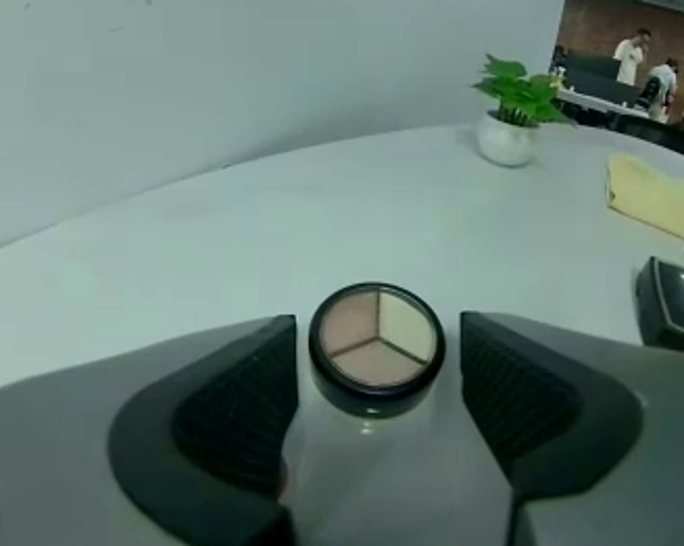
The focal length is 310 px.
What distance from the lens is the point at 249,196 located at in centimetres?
20.6

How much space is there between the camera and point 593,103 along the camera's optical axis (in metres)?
2.161

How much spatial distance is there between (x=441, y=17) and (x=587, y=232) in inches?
14.16

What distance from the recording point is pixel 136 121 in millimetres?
166

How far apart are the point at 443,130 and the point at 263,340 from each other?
0.330 metres

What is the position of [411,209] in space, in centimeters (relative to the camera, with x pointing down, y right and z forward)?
(-4.2, 4.7, 20.6)

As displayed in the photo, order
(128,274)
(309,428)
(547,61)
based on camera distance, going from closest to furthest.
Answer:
(309,428) < (128,274) < (547,61)

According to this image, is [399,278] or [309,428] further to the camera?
[399,278]

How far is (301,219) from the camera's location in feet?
0.631

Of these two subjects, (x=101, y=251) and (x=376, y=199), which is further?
(x=376, y=199)

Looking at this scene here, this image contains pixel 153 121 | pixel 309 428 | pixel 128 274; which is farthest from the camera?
pixel 153 121

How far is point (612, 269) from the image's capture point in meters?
0.164

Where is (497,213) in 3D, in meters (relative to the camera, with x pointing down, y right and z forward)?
(-0.038, 0.111, 0.207)

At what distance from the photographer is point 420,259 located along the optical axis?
17.2 centimetres

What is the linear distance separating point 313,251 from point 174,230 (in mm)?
83

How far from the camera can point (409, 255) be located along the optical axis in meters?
0.174

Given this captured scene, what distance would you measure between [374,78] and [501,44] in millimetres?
523

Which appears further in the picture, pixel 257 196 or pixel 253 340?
pixel 257 196

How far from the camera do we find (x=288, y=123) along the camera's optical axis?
254mm

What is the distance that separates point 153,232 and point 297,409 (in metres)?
0.129

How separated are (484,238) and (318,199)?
0.371ft

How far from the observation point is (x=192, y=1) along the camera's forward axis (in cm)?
13.9

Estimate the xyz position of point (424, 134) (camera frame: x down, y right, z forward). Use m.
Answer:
(-0.150, 0.090, 0.313)
